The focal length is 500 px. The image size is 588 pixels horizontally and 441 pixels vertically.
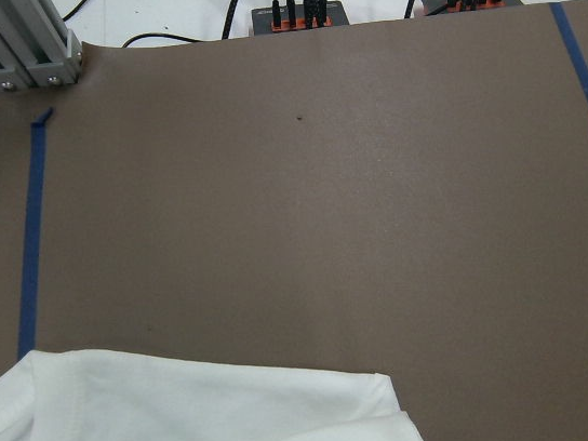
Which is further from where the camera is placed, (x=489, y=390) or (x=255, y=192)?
(x=255, y=192)

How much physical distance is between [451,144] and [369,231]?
9.0 cm

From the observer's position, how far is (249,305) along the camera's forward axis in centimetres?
31.0

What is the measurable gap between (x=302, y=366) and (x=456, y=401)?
0.09m

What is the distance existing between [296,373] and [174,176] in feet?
0.51

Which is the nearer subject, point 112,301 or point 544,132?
point 112,301

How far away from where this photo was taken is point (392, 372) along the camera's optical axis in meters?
0.29

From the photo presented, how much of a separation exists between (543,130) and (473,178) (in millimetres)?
67

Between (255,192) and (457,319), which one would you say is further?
(255,192)

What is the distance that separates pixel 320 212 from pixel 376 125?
7.9 centimetres

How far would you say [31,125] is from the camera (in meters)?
0.36

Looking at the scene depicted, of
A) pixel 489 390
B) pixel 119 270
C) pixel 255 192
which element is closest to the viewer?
pixel 489 390

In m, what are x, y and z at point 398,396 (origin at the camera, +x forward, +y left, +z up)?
(0.290, -0.060, -0.102)

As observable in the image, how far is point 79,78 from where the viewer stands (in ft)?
1.22

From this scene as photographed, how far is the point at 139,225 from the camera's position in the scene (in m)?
0.33

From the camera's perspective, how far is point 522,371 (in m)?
0.29

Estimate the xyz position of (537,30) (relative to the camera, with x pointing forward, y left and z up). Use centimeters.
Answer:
(39.0, -19.0, 14.8)

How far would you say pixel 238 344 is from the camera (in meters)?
0.30

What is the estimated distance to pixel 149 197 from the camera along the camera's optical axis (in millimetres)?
337

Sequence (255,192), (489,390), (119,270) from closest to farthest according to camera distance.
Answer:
(489,390), (119,270), (255,192)

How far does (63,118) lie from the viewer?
360 mm

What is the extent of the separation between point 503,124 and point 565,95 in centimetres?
5.6

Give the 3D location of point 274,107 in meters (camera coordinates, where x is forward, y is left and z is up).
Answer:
(0.364, 0.015, 0.082)
